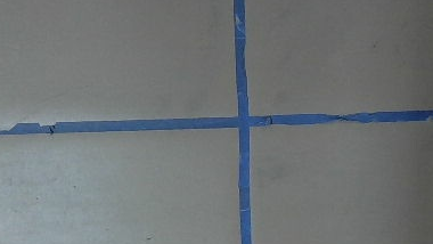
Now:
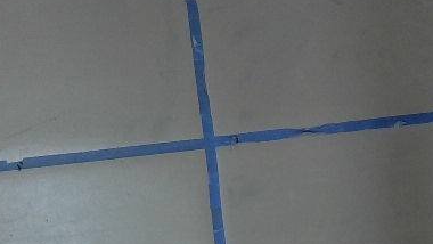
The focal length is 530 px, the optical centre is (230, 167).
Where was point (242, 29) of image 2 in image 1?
[285, 11]
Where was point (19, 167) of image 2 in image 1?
[52, 130]
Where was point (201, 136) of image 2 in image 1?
[235, 114]
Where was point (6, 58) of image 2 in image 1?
[48, 21]
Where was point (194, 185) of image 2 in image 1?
[224, 162]
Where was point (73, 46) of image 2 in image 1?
[116, 14]
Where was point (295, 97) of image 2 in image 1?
[332, 83]
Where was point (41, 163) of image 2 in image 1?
[74, 129]
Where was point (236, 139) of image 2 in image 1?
[270, 121]
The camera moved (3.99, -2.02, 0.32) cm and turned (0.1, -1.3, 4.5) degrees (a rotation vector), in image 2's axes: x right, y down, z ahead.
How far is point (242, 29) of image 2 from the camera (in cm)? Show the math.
Same point in image 1: (285, 11)
Lens distortion: small
Without the rotation = (285, 11) rotated by (-0.1, 1.3, -4.5) degrees = (285, 7)
Parallax in x = 285 − 242 = 43 px
Pixels from centre = 285 − 230 = 55 px
Depth = (focal length × move right − pixels from centre × move ahead) / parallax = (530 × 3.99 − 55 × 0.32) / 43 = (2114.7 − 17.6) / 43 = 2097.1 / 43 = 48.8 cm
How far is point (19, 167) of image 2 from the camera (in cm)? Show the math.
Same point in image 1: (52, 130)
Lens distortion: small
Without the rotation = (52, 130) rotated by (-0.1, 1.3, -4.5) degrees = (63, 145)
Parallax in x = 63 − 19 = 44 px
Pixels from centre = 63 − 230 = -167 px
Depth = (focal length × move right − pixels from centre × move ahead) / parallax = (530 × 3.99 − (-167) × 0.32) / 44 = (2114.7 − (-53.44)) / 44 = 2168.14 / 44 = 49.3 cm
